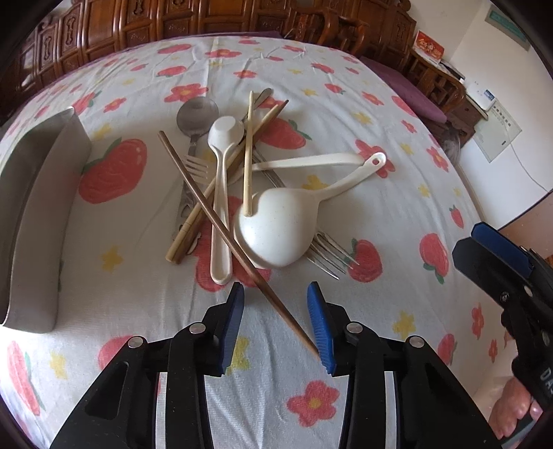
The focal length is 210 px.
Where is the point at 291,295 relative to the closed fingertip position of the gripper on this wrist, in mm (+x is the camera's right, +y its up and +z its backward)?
(10, -4, -3)

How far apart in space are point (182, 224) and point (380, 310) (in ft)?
0.514

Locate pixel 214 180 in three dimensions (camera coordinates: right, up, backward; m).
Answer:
(-0.046, 0.041, -0.150)

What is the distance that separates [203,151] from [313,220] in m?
0.113

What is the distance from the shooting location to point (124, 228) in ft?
0.421

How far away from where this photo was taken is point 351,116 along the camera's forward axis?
0.787 feet

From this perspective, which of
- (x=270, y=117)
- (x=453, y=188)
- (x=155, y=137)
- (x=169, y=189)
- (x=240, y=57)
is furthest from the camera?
(x=240, y=57)

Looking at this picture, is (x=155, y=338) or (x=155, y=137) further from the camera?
(x=155, y=137)

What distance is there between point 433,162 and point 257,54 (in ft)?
1.204

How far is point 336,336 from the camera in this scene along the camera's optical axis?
75mm

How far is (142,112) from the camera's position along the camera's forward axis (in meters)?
0.181

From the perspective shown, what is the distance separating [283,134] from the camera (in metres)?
0.195

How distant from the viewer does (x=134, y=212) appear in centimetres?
13.5

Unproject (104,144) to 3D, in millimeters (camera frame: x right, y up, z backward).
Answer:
(-183, 97, -155)

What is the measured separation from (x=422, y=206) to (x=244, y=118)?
216 mm

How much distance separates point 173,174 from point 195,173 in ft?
0.061

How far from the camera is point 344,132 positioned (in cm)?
21.9

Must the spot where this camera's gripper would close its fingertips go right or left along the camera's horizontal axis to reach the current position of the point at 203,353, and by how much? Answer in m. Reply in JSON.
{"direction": "left", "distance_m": 0.027}

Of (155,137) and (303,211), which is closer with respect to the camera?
(303,211)

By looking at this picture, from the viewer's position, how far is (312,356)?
11.8 centimetres

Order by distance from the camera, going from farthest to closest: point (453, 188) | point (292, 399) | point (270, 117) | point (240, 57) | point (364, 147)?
point (240, 57) → point (453, 188) → point (364, 147) → point (270, 117) → point (292, 399)

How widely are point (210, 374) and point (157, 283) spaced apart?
7.8 cm

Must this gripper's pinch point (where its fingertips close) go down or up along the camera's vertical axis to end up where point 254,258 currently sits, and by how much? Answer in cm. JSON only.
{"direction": "up", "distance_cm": 2.1}

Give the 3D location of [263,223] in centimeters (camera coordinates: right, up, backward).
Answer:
(-0.8, 0.7, -12.7)

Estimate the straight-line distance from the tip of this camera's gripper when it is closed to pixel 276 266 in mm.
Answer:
15

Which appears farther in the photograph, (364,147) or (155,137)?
(364,147)

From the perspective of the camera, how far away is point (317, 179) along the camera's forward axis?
6.99 inches
